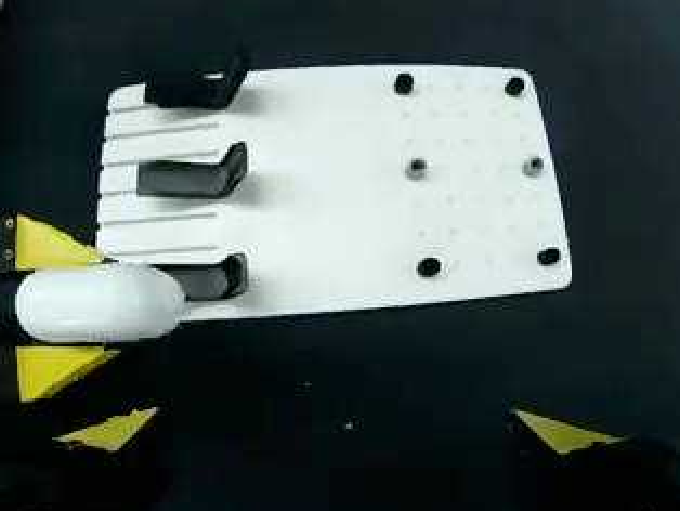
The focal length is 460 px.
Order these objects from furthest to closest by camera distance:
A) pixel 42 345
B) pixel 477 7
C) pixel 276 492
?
pixel 477 7, pixel 276 492, pixel 42 345

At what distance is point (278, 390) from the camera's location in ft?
0.84

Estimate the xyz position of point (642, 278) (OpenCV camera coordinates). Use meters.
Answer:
(0.219, 0.017, 0.280)

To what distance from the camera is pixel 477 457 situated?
25.4cm

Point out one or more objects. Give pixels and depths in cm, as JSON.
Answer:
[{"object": "white stand board", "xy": [373, 174], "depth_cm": 27.3}, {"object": "white earbud case", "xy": [118, 304], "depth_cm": 11.4}]

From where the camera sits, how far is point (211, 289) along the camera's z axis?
0.24 m

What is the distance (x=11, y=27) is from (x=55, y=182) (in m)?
0.18

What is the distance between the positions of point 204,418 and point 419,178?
0.19 m

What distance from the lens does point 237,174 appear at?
232mm

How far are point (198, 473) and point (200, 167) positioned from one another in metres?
0.18

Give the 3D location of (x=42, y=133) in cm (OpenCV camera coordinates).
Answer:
(-21.9, -9.0, 27.7)

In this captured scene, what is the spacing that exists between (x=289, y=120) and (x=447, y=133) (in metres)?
0.10

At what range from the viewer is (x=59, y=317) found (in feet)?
0.37

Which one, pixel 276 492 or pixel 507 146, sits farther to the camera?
pixel 507 146

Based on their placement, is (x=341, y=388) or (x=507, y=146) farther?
(x=507, y=146)

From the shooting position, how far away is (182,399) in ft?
0.83

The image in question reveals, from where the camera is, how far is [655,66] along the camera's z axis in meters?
0.32

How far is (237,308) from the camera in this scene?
25.6 cm
